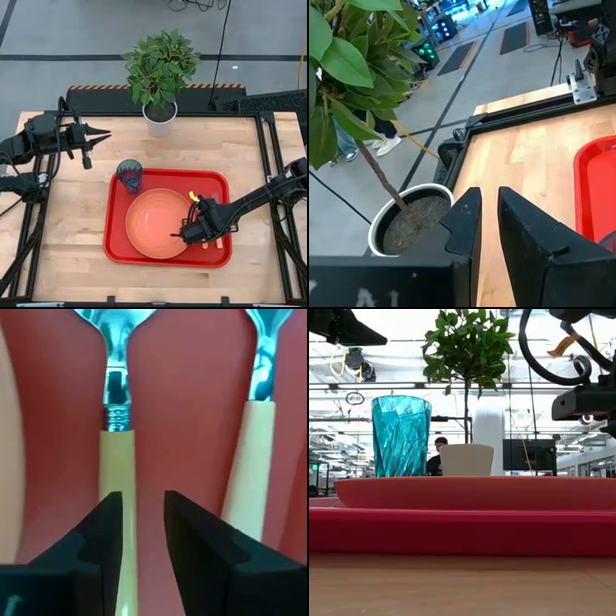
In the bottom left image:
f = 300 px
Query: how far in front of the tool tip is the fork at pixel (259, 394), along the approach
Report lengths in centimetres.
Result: 2.2 centimetres
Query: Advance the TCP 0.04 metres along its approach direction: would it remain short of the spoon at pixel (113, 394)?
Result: no
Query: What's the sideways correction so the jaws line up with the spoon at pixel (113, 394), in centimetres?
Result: 1.1 centimetres to the left
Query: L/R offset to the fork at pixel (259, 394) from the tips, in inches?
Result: 1.8 inches to the right
